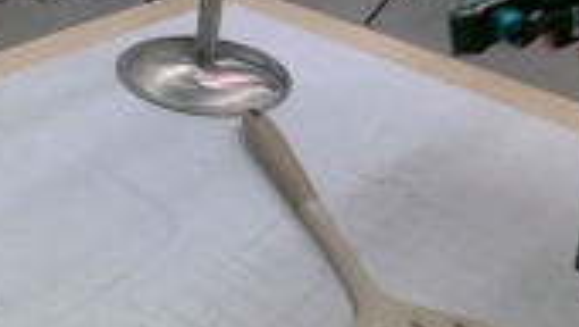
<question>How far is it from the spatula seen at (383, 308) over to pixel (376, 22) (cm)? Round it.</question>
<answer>236cm</answer>
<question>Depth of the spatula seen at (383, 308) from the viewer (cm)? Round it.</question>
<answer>41cm</answer>
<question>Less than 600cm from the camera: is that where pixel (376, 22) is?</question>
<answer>yep</answer>
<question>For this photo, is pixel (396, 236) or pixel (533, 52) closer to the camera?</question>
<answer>pixel (396, 236)</answer>
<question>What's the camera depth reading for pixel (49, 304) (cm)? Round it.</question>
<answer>38cm</answer>
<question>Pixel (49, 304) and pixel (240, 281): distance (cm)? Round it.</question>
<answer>11cm</answer>
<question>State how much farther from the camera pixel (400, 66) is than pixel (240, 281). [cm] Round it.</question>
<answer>30cm</answer>
